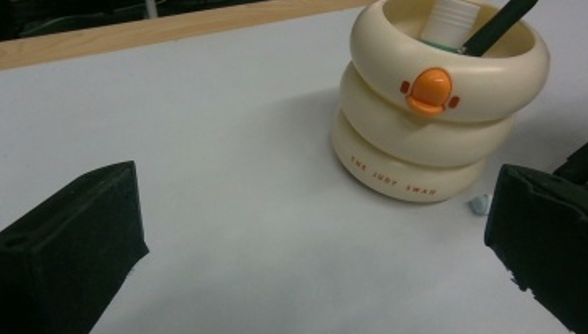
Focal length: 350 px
white cylinder position in the image ... <447, 18>
closest between the orange beak and the spot at <587, 54> ... orange beak
